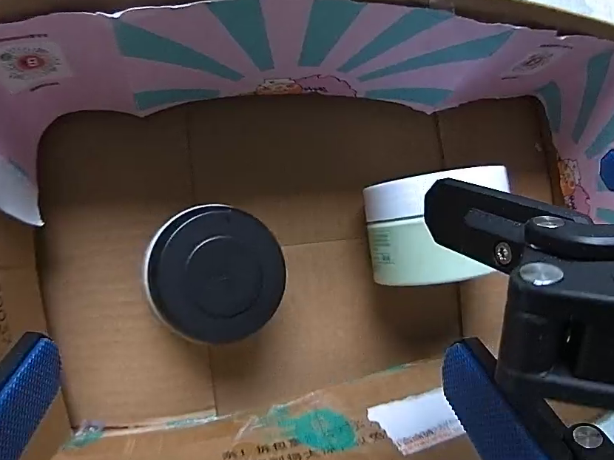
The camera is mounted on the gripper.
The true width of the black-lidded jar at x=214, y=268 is 5.3 cm.
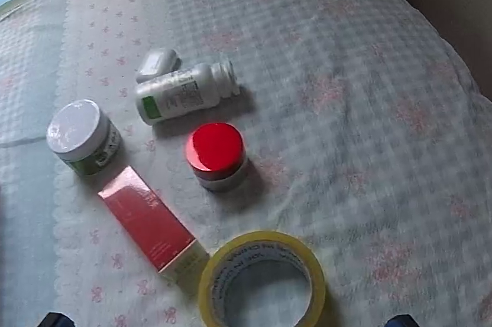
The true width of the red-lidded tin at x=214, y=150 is 5.0 cm.
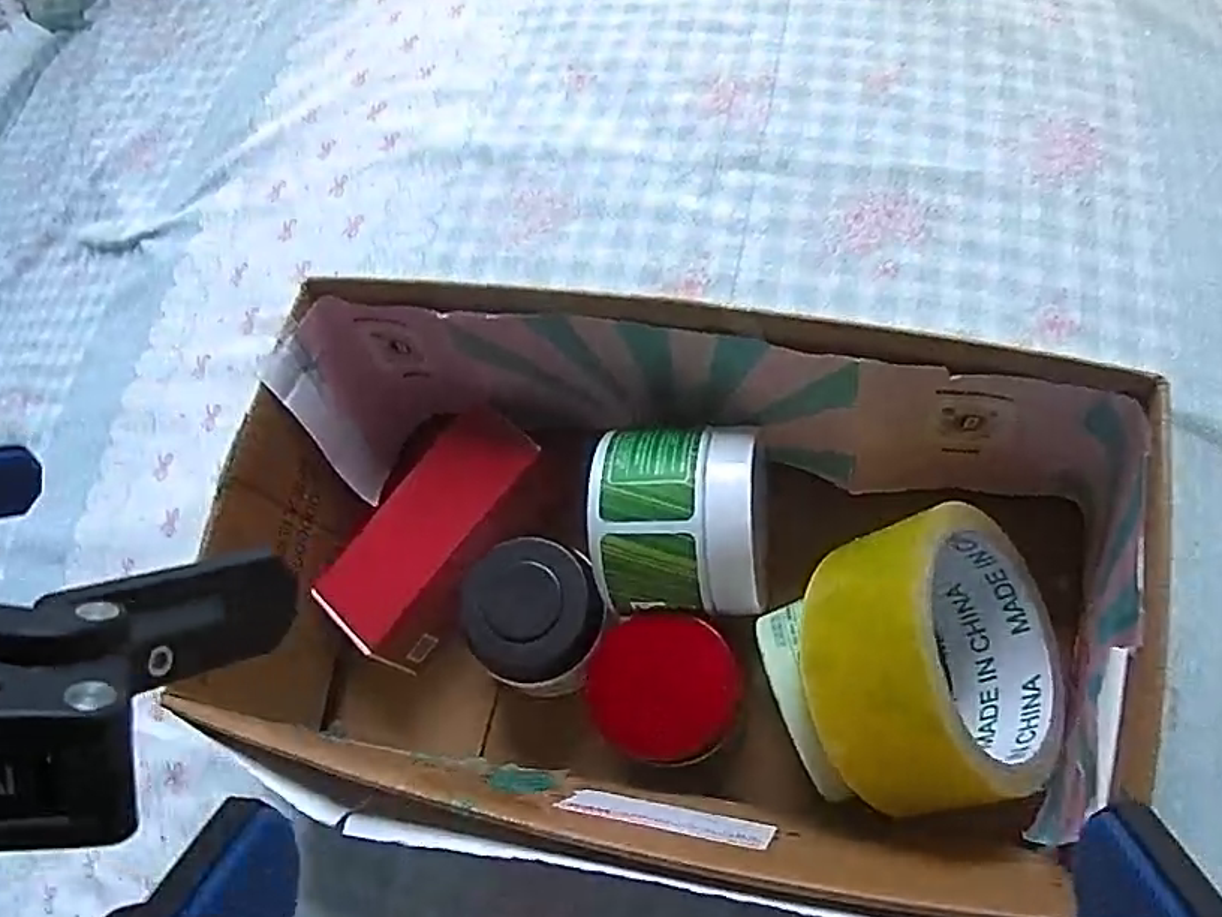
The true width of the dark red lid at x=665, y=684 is 5.4 cm.
